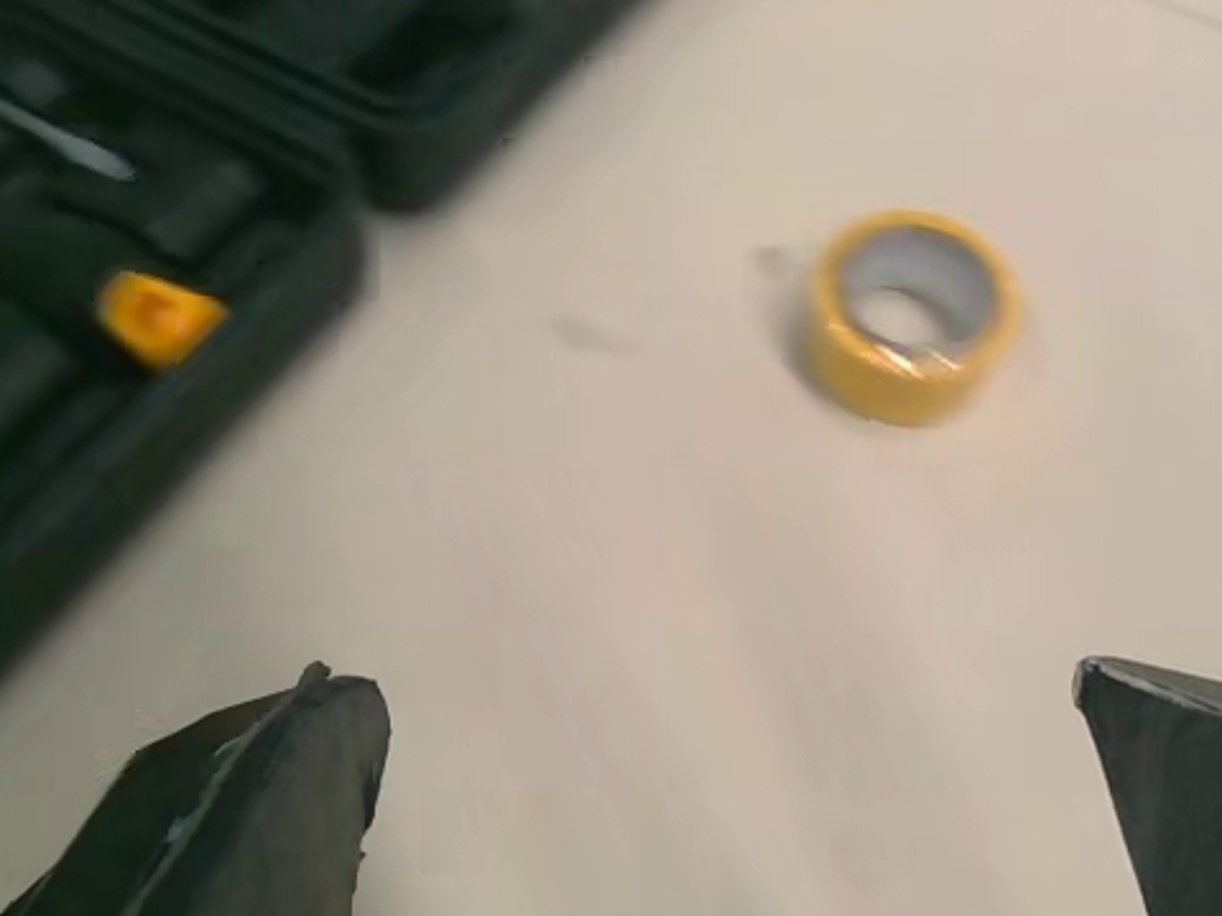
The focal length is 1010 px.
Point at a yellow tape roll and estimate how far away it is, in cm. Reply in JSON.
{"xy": [924, 256], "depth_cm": 22.3}
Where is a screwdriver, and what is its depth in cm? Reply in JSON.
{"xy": [80, 274], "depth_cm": 20.9}
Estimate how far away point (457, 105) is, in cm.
22.3
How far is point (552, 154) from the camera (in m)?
0.239
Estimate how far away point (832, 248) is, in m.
0.219
